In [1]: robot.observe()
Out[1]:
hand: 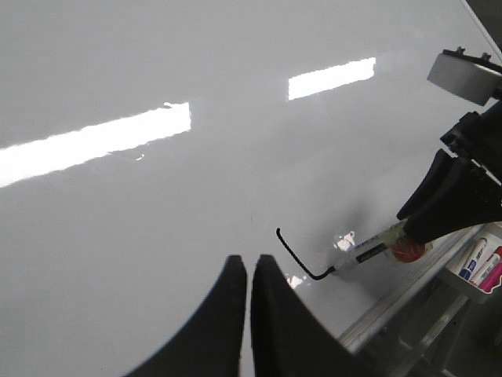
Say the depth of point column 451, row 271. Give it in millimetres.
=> 653mm.
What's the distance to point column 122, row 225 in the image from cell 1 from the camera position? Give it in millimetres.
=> Estimated at 282mm.
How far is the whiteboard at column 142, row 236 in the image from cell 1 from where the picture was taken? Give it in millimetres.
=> It's 286mm away.
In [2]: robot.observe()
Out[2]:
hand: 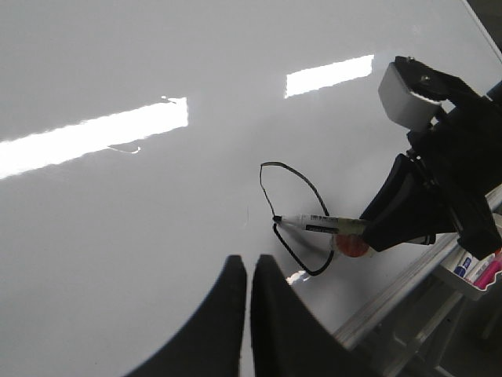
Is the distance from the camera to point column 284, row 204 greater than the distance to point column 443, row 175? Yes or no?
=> Yes
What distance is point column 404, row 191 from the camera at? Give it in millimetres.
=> Roughly 296mm.
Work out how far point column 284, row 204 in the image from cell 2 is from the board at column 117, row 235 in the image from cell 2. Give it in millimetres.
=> Estimated: 155mm.
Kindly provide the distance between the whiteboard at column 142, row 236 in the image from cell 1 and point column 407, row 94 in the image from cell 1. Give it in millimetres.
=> About 413mm, straight-line.
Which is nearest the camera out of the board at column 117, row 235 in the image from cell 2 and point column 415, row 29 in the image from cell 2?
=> The board at column 117, row 235 in the image from cell 2 is in front.
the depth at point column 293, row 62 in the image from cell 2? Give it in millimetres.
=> Maybe 444mm.
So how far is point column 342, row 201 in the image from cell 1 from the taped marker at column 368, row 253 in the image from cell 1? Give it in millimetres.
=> approx 74mm
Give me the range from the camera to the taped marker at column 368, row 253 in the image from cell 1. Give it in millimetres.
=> Maybe 340mm.
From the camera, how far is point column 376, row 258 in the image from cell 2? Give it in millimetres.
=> 399mm, roughly.
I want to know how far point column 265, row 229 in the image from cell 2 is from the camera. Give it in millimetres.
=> About 345mm from the camera.
